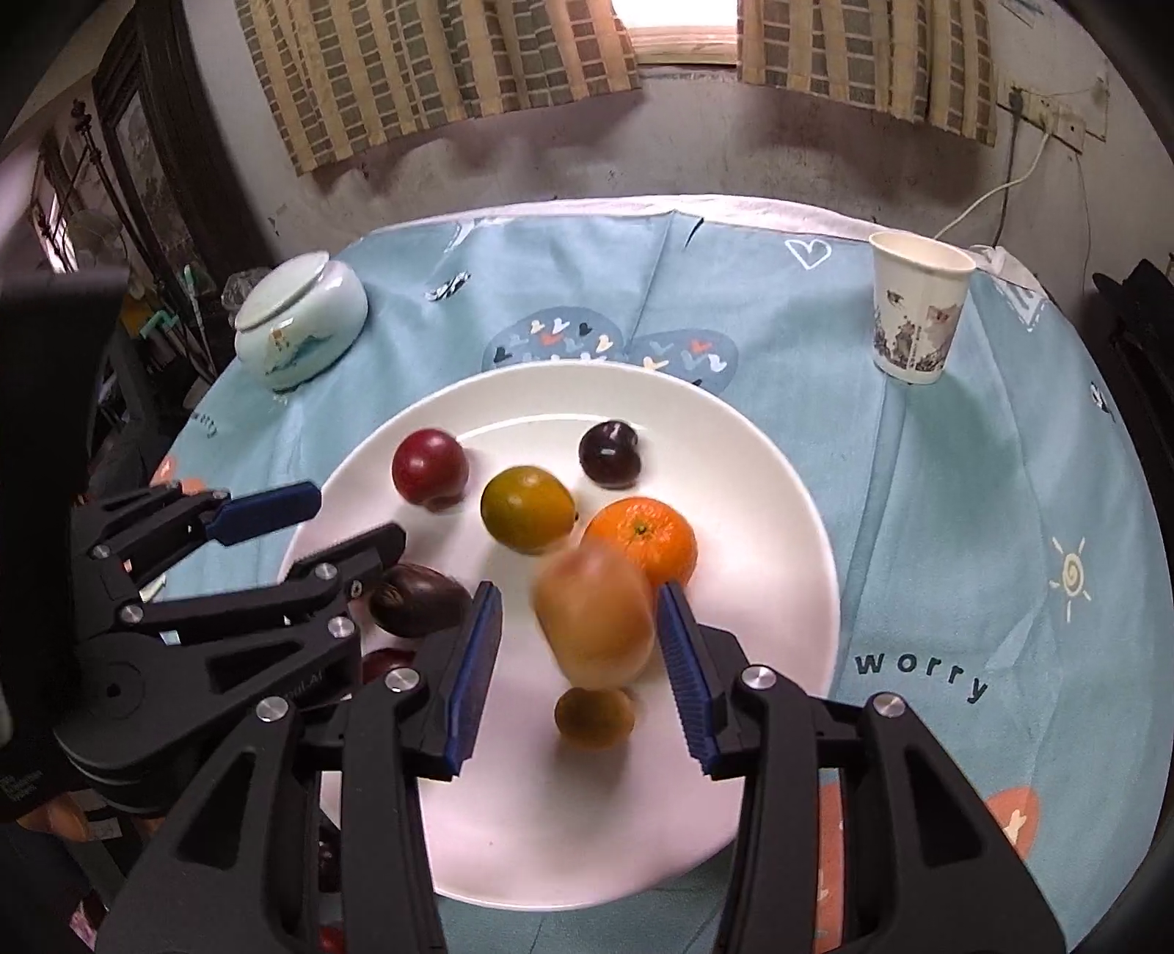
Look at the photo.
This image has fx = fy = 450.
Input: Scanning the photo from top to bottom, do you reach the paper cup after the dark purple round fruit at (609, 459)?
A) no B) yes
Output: A)
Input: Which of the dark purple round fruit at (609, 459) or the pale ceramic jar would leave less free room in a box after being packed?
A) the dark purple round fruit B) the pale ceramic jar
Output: B)
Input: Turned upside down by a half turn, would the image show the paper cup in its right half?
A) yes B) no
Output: B)
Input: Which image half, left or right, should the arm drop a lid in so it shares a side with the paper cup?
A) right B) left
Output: A)
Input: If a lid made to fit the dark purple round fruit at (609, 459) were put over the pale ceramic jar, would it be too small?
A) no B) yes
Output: B)
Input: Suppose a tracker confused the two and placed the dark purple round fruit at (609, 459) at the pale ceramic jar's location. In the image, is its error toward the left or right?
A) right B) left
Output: B)
